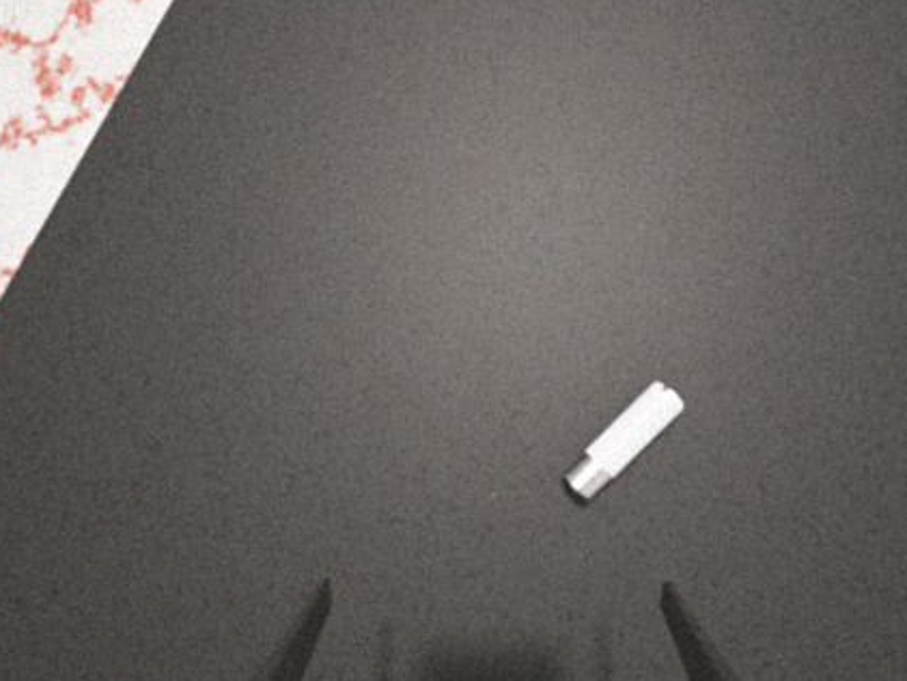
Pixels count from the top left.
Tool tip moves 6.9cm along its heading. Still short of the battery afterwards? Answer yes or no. Yes
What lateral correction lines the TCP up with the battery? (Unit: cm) Right 6.1cm
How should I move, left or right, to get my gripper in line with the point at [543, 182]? Right
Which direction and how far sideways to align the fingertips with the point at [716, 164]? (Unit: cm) Right 11.5cm
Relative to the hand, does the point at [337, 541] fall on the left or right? Left
